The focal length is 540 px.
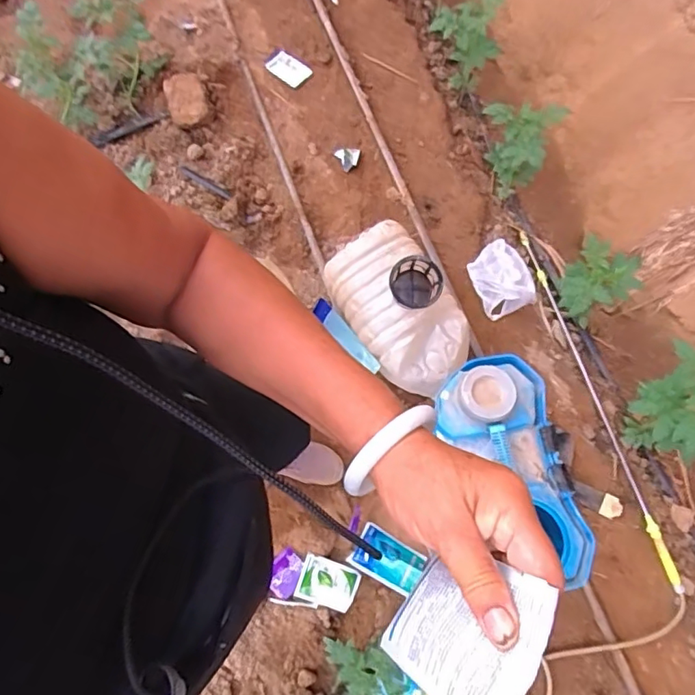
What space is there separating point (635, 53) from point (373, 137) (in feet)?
2.328

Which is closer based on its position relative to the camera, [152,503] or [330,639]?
[152,503]

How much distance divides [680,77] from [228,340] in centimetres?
142.9

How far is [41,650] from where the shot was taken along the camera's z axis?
33.1cm

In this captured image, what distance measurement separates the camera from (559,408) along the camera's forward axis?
1.331 meters

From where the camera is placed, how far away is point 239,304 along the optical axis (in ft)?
1.234

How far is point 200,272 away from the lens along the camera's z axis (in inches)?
14.90

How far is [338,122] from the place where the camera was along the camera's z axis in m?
1.622

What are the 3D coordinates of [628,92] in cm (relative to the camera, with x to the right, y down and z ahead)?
(73.2, -66.5, 140.9)

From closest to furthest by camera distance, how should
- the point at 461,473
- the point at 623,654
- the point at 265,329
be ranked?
1. the point at 461,473
2. the point at 265,329
3. the point at 623,654

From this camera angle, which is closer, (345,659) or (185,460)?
(185,460)

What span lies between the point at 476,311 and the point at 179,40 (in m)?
1.234

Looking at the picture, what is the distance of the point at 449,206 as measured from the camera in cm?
152.5

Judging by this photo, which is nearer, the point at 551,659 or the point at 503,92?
the point at 551,659

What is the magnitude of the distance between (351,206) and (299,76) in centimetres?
49.3

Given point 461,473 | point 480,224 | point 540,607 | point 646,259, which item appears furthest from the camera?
point 480,224

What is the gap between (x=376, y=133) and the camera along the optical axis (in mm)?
1599

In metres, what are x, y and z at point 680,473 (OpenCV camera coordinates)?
(0.822, 0.309, 1.335)

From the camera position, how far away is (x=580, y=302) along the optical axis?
1.222 metres

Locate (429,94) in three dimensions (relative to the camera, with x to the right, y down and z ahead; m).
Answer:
(0.253, -0.775, 1.661)

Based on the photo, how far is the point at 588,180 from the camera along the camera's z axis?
4.873ft

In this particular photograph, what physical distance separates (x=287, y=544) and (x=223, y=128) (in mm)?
1172

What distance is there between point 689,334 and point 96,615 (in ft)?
4.654
